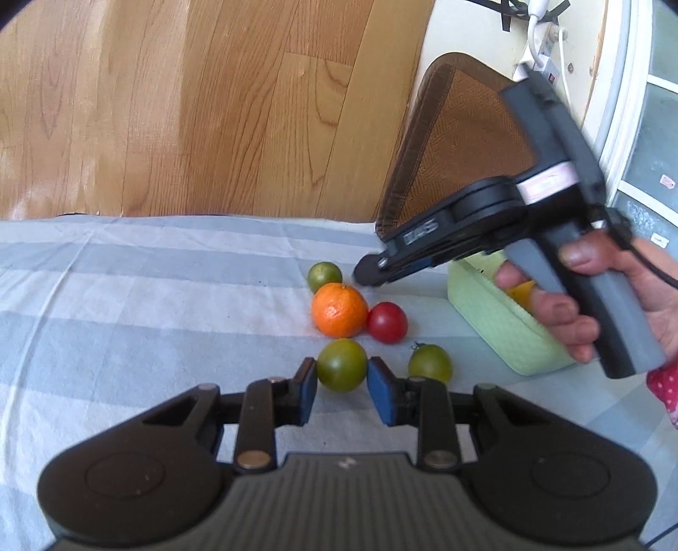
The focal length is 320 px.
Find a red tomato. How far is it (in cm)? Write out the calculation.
Pixel: (387, 320)
Endpoints: (372, 308), (402, 338)
Apparent size = √((402 − 372)² + (338 − 308)²) = 42 px
Physical size ≈ 3.0 cm
Distance from the camera = focal length × physical size / apparent size = 320 × 3.0 / 42 = 22.9 cm
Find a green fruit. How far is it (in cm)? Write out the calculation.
Pixel: (342, 360)
Endpoints: (341, 338), (341, 392)
Apparent size = 392 − 338 = 54 px
Physical size ≈ 2.5 cm
Distance from the camera = focal length × physical size / apparent size = 320 × 2.5 / 54 = 14.8 cm
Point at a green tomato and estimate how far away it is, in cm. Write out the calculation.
Pixel: (323, 272)
Endpoints: (307, 281), (339, 268)
Apparent size = √((339 − 307)² + (281 − 268)²) = 35 px
Physical size ≈ 2.7 cm
Distance from the camera = focal length × physical size / apparent size = 320 × 2.7 / 35 = 24.7 cm
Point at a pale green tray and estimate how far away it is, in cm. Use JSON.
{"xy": [521, 341], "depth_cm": 21.4}
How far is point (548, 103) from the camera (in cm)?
11.4
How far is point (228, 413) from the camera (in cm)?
8.9
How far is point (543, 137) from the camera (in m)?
0.13
